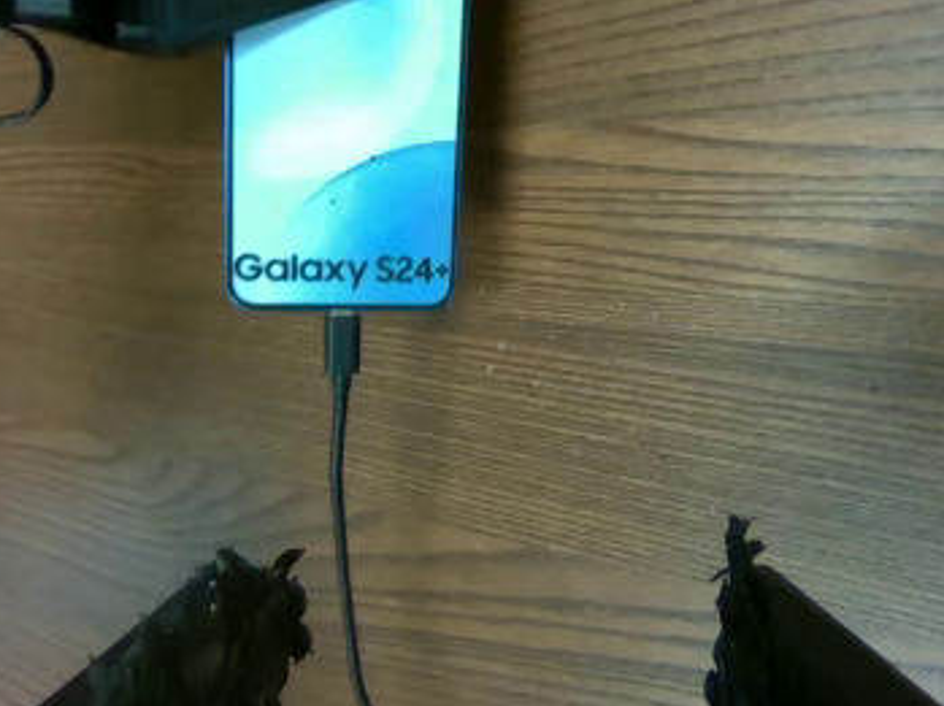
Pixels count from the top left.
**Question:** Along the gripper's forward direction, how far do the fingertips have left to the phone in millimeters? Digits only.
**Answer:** 208

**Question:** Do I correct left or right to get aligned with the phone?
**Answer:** left

